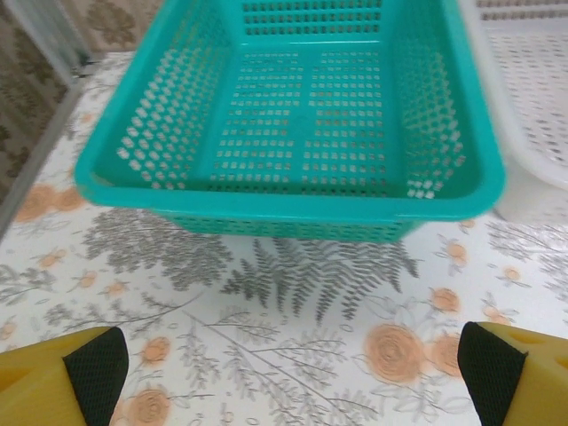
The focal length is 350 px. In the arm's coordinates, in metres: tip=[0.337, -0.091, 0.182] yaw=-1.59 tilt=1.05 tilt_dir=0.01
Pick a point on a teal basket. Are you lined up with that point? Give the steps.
Teal basket: at (314, 119)
Spot straight below the gripper: (307, 404)
Error right in the picture ≈ 0.018 m
Error up in the picture ≈ 0.266 m
Picture right, in the arm's axes = (cos(yaw), sin(yaw)) = (cos(-1.59), sin(-1.59)) = (-0.019, -1.000)
Picture up, in the arm's axes = (-sin(yaw), cos(yaw)) = (1.000, -0.019)
Move = error right · picture right + error up · picture up = 0.018 · (-0.019, -1.000) + 0.266 · (1.000, -0.019) = (0.266, -0.023) m
Goal = tip + move = (0.337, -0.091) + (0.266, -0.023) = (0.603, -0.114) m
Distance to move = √(0.266² + (-0.023)²) = 0.267 m
Lined up (within 0.02 m)? 0.267 ≥ 0.02, so no
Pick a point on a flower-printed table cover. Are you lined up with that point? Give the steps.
Flower-printed table cover: at (263, 332)
Spot straight below the gripper: (307, 404)
Error right in the picture ≈ -0.032 m
Error up in the picture ≈ 0.048 m
Picture right, in the arm's axes = (cos(yaw), sin(yaw)) = (cos(-1.59), sin(-1.59)) = (-0.019, -1.000)
Picture up, in the arm's axes = (-sin(yaw), cos(yaw)) = (1.000, -0.019)
Move = error right · picture right + error up · picture up = -0.032 · (-0.019, -1.000) + 0.048 · (1.000, -0.019) = (0.049, 0.031) m
Goal = tip + move = (0.337, -0.091) + (0.049, 0.031) = (0.386, -0.060) m
Distance to move = √(0.049² + 0.031²) = 0.058 m
Lined up (within 0.02 m)? 0.058 ≥ 0.02, so no
